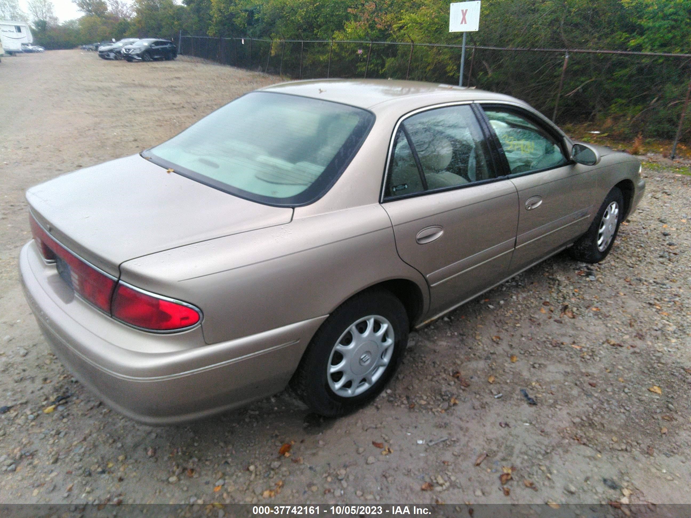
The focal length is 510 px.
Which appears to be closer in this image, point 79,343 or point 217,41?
point 79,343

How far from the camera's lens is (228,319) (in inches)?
80.7

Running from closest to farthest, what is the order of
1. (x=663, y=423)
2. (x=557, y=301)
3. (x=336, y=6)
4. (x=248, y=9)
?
(x=663, y=423), (x=557, y=301), (x=336, y=6), (x=248, y=9)

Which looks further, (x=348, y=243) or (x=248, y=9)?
(x=248, y=9)

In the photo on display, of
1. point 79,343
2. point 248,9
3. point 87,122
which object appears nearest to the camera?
point 79,343

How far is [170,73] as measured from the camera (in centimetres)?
2461

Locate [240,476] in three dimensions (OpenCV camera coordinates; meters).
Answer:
(-0.50, 1.03, 2.44)

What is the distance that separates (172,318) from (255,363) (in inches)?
16.3

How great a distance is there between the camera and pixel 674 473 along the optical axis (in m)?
2.51

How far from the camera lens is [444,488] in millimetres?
2404

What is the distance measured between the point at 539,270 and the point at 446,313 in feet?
5.69

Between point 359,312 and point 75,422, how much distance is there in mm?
1621

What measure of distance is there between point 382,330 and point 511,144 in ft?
5.37

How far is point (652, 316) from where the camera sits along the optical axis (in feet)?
12.8

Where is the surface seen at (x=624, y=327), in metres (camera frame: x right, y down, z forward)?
(2.03, 0.50, 3.75)

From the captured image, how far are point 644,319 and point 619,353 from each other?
1.99 ft

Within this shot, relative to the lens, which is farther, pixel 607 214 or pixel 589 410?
pixel 607 214

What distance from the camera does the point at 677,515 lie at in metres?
2.29

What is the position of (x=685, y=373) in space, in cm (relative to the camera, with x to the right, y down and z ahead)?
(214, 72, 323)

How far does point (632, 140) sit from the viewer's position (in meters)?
9.92

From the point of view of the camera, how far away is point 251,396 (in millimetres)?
2281

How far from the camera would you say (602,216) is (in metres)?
4.44

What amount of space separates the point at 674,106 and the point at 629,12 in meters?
2.66
